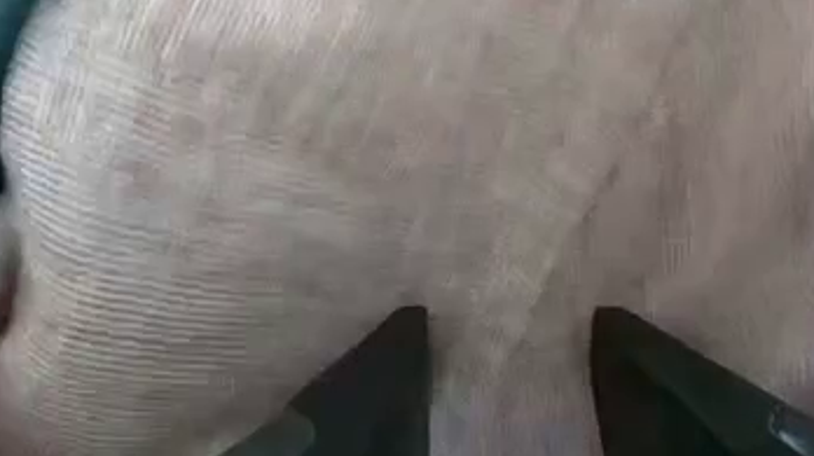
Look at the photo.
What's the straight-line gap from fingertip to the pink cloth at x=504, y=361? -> about 0.1 inches
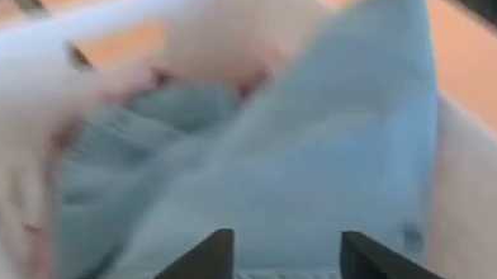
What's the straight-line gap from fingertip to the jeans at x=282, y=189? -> about 6.6 inches
